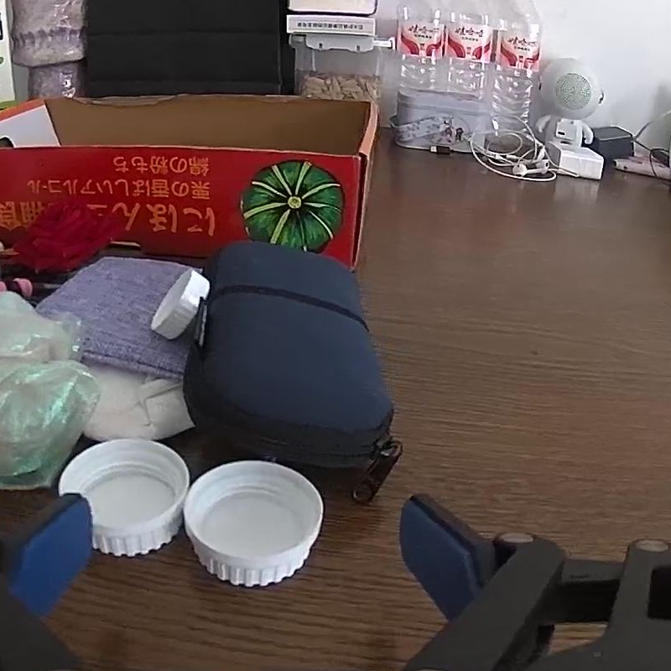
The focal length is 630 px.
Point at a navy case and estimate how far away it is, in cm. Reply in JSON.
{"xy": [282, 378], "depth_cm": 20.0}
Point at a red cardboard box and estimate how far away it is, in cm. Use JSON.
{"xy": [198, 174], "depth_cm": 34.5}
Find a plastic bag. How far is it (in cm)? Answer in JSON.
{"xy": [12, 404], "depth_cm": 18.9}
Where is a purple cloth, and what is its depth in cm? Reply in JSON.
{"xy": [114, 294], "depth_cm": 27.9}
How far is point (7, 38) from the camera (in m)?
0.695
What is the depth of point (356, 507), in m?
0.204
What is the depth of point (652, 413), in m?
0.243
